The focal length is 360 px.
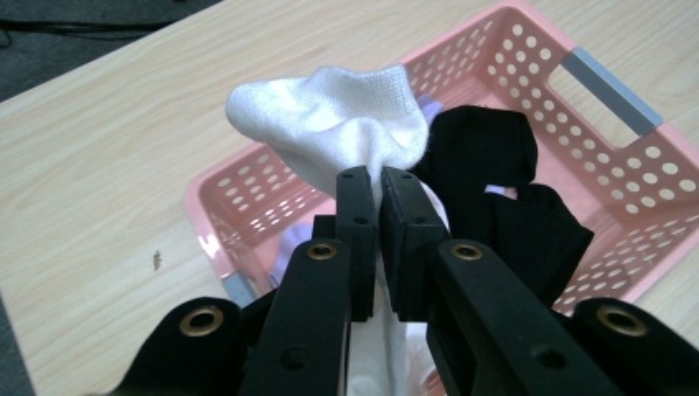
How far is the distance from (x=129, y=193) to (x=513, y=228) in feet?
1.05

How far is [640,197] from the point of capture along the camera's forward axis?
0.910 ft

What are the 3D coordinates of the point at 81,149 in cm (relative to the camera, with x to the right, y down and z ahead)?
(-24.4, -4.5, 32.3)

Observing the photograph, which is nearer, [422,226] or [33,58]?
[422,226]

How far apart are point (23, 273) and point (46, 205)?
2.26 inches

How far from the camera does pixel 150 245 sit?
294 millimetres

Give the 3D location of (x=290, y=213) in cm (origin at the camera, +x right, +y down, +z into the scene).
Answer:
(-4.9, 1.3, 30.1)

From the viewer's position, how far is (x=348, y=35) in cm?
37.2

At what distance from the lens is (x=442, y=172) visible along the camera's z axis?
0.927 ft

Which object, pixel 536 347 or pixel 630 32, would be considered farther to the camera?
pixel 630 32

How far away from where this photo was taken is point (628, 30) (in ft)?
1.25

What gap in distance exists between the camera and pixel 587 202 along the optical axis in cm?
31.0

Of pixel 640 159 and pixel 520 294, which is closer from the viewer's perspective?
pixel 520 294

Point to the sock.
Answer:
(330, 124)

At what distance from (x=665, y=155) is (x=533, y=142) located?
3.60 inches

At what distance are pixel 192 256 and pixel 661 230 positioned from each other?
1.171 feet

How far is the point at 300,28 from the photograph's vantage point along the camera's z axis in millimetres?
374

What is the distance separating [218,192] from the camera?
0.24 meters
